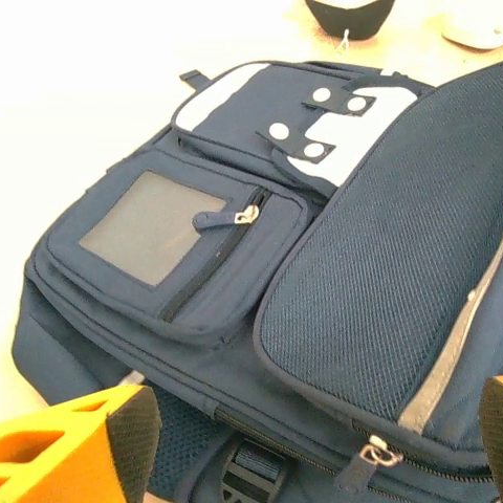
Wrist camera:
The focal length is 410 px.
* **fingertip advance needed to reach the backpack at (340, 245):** 13.1 cm
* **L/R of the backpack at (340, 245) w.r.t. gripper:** right
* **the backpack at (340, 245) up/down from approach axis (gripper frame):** down by 2.2 cm
